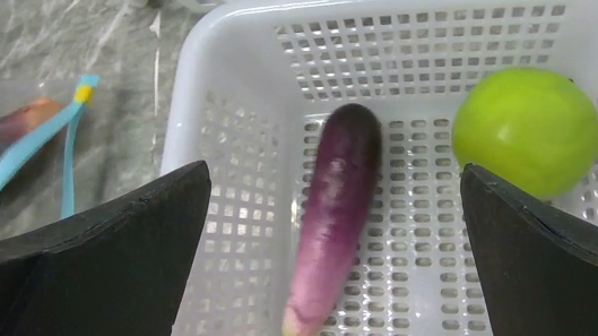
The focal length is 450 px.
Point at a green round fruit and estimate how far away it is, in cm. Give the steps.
Pixel: (527, 123)
Opposite edges: (464, 100), (596, 155)
Span in the image = √((596 - 464)² + (155 - 100)²) = 143 px
True span ≈ 7.6 cm
Distance = focal length × true span / span in the image = 450 × 7.6 / 143 = 23.9 cm
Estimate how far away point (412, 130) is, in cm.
32.1
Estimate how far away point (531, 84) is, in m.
0.243
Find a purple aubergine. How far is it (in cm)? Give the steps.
Pixel: (344, 182)
Opposite edges: (301, 233), (357, 245)
Span in the image = √((357 - 301)² + (245 - 233)²) = 57 px
True span ≈ 3.6 cm
Distance = focal length × true span / span in the image = 450 × 3.6 / 57 = 28.4 cm
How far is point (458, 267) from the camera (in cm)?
29.1
